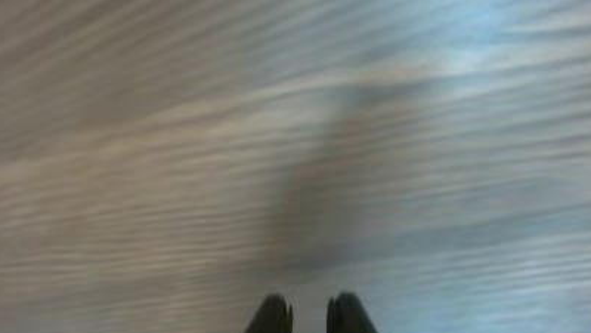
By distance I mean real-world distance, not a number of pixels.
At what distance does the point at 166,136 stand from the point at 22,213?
0.289 feet

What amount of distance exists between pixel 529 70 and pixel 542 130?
2.4 centimetres

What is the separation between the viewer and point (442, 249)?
20.0 cm

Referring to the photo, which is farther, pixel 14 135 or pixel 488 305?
pixel 14 135

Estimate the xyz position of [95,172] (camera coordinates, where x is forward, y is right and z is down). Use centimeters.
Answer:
(22.8, -9.4, 0.3)

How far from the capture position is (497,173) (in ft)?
0.627

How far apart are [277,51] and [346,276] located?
10.1 cm

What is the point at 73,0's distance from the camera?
0.217 meters

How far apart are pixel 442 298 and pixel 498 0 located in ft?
0.402

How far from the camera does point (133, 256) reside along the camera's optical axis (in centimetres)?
23.1

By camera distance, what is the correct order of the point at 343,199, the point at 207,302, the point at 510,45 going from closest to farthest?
the point at 510,45 < the point at 343,199 < the point at 207,302

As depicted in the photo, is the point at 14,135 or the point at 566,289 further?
the point at 14,135

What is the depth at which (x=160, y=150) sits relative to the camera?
8.63 inches

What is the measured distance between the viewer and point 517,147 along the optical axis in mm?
188

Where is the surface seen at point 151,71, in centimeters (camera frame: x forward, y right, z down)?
(21.4, -6.4, -4.2)

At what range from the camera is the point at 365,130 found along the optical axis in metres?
0.199

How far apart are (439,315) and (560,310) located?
0.158 feet

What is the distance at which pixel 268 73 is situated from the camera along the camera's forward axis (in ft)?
0.668

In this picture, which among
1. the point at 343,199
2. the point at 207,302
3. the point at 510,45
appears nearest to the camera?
the point at 510,45

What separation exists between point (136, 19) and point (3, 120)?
86 millimetres

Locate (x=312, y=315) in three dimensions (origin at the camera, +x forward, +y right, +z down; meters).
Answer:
(0.217, 0.008, 0.067)

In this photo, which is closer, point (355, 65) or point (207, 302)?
point (355, 65)

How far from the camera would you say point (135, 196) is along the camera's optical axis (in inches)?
8.88
